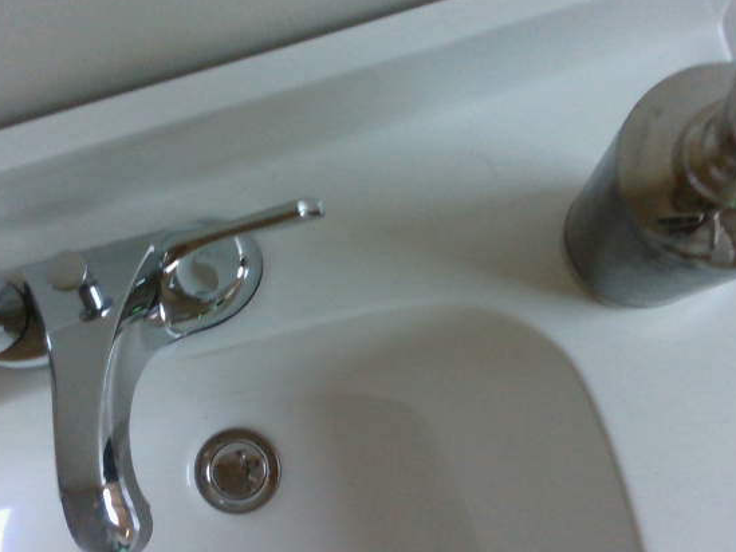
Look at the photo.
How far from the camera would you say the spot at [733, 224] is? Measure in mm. Around 239mm
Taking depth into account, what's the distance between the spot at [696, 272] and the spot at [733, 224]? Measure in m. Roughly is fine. Around 0.03m
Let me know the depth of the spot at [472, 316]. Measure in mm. Around 368mm
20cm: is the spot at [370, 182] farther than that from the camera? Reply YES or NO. YES
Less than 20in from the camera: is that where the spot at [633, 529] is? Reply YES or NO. YES
